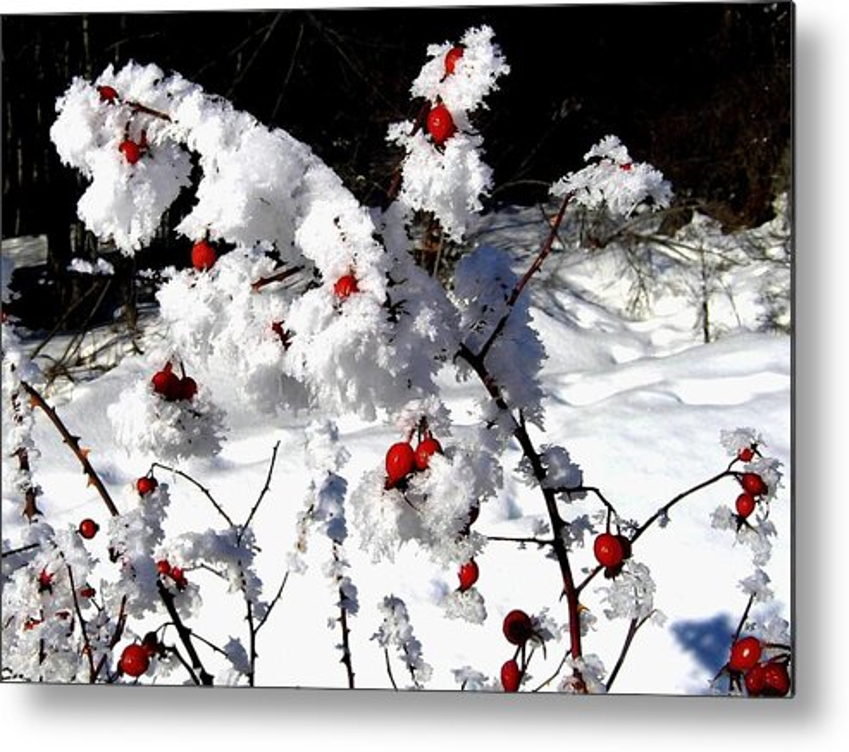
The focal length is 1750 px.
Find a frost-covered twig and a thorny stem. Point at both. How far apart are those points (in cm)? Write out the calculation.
Frost-covered twig: pixel (526, 277), depth ≈ 64.7 cm
Thorny stem: pixel (546, 496), depth ≈ 71.0 cm
Difference across the image ≈ 8.6 cm
Depth difference = 71.0 - 64.7 = 6.3 cm
Total distance = sqrt(difference across the image^2 + depth difference^2) = sqrt(8.6^2 + 6.3^2) = 10.7 cm
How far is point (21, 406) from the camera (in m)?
0.90
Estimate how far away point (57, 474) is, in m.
0.98
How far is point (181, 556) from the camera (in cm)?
83.3
